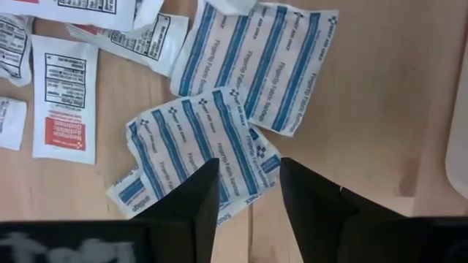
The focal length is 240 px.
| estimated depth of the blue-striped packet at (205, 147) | 11.9 cm |
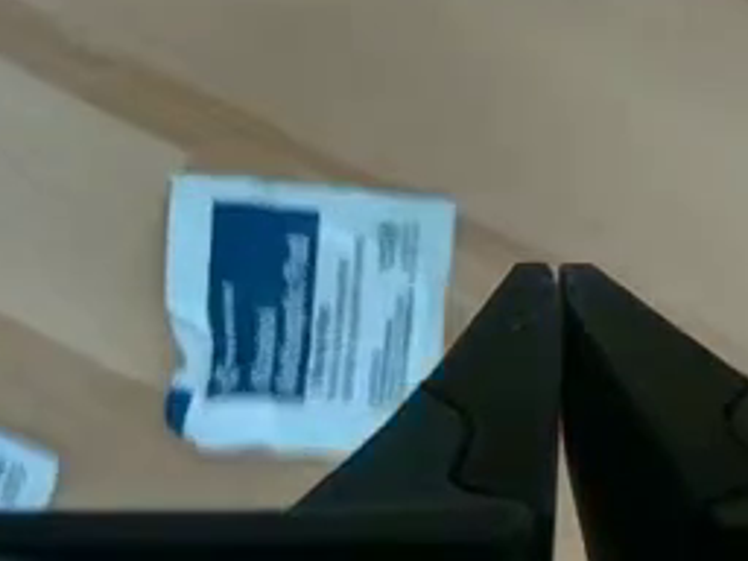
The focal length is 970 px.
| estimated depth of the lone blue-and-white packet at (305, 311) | 17.2 cm |
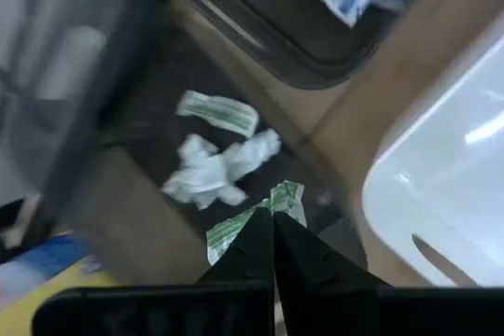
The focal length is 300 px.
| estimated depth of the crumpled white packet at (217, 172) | 22.9 cm |
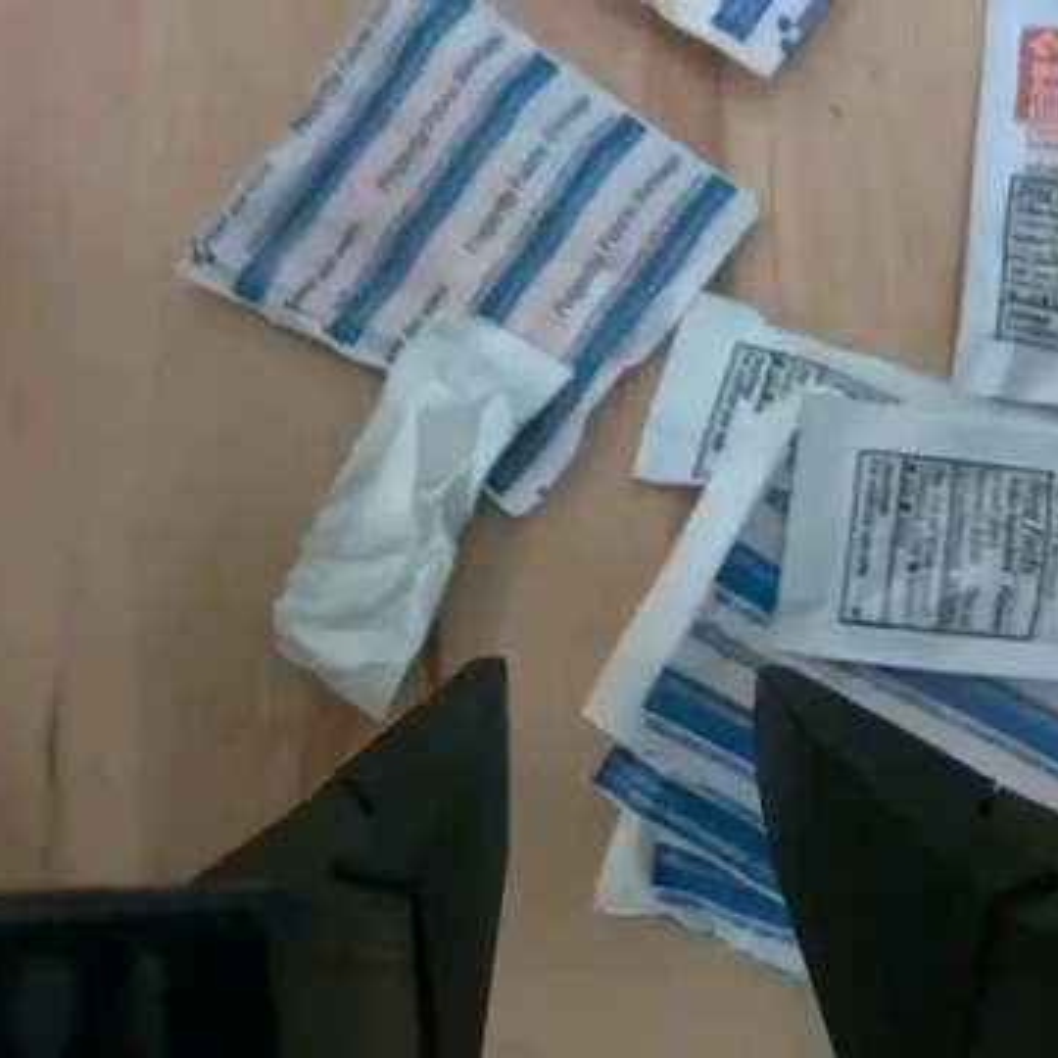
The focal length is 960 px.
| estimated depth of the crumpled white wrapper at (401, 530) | 13.4 cm |
